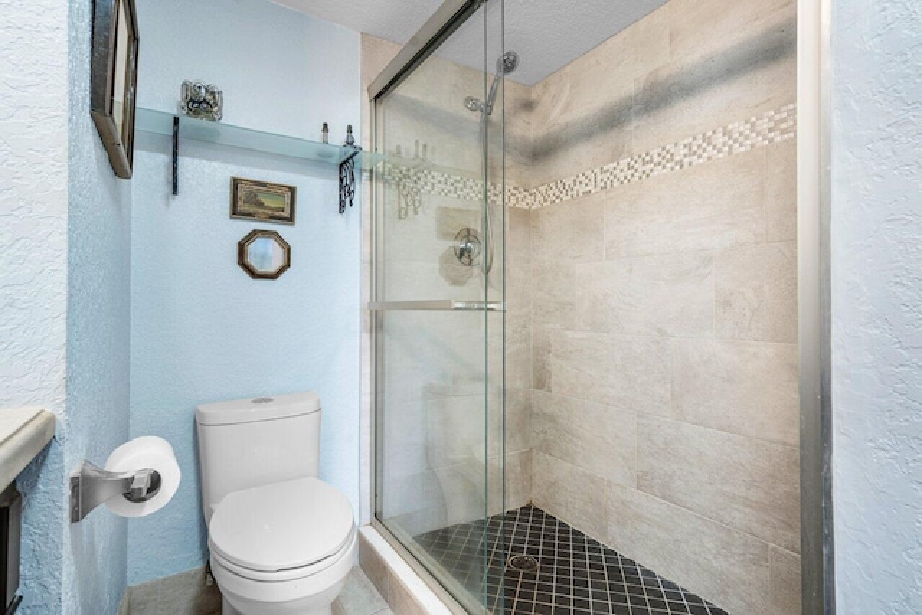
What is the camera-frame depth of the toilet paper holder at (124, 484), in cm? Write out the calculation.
Edge pixels: (69, 505), (160, 476)
Physical size across the line of sight ≈ 14.5 cm
Size in pixels = √((160 - 69)² + (505 - 476)²) = 96 px
Focal length ≈ 440 px
Depth = focal length · physical size / size in pixels = 440 · 14.5 / 96 = 66.5 cm
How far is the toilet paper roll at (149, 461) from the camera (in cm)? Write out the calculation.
Edge pixels: (142, 435), (142, 517)
Physical size across the line of sight ≈ 13.4 cm
Size in pixels = 517 - 435 = 82 px
Depth = focal length · physical size / size in pixels = 440 · 13.4 / 82 = 71.9 cm
